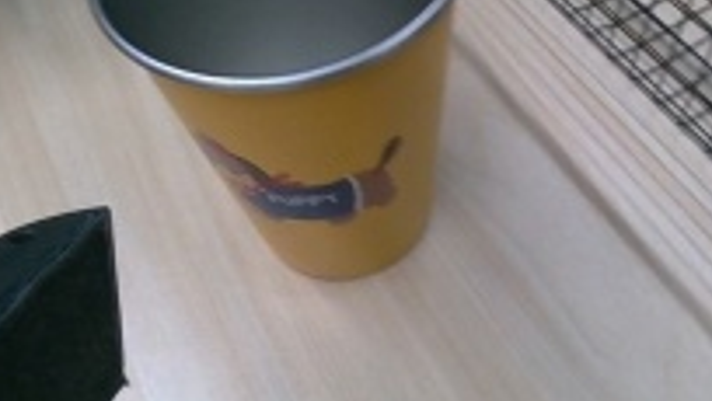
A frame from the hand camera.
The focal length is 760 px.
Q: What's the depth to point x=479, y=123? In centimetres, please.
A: About 27.3 cm
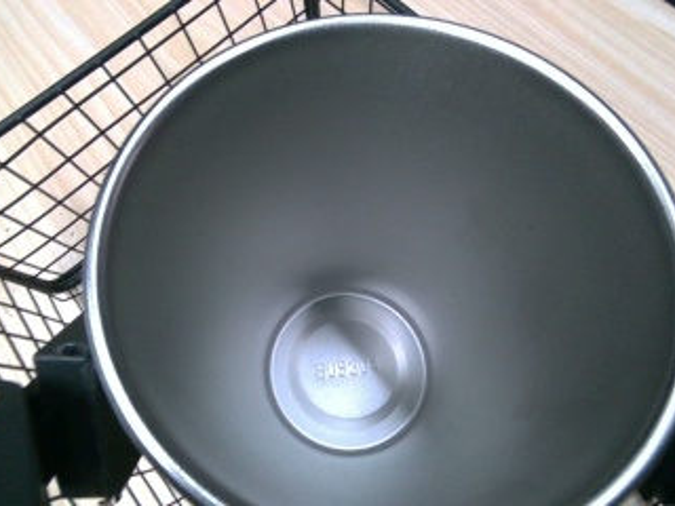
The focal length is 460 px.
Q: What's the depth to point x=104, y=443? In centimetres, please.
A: About 7.0 cm
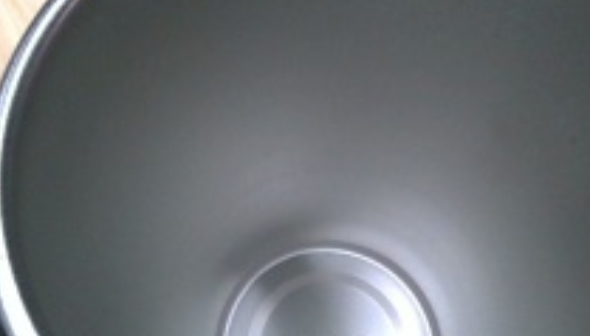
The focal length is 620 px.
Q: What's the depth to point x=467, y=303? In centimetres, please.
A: About 11.5 cm
